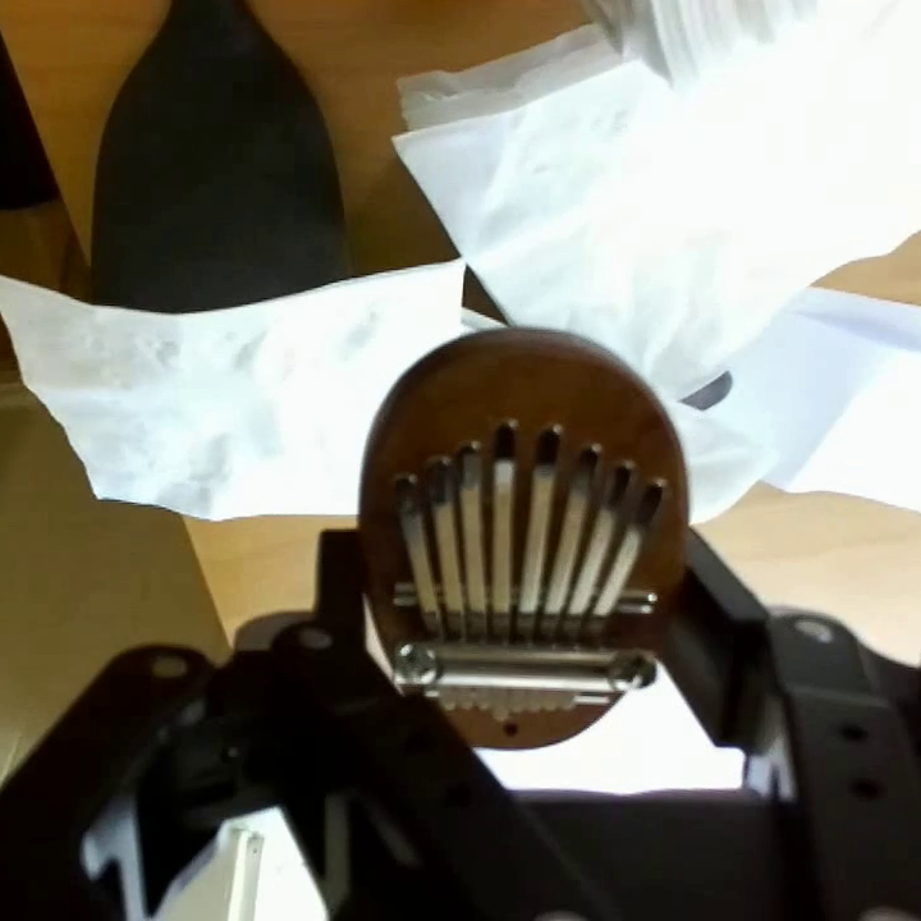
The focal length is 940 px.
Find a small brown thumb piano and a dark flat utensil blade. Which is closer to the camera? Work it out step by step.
Small brown thumb piano: pixel (521, 530), depth: about 14.7 cm
Dark flat utensil blade: pixel (214, 179), depth: about 31.8 cm
Depths: 14.7 < 31.8
Closer: small brown thumb piano
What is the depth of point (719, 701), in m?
0.136
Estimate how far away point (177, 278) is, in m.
0.324
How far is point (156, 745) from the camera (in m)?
0.102
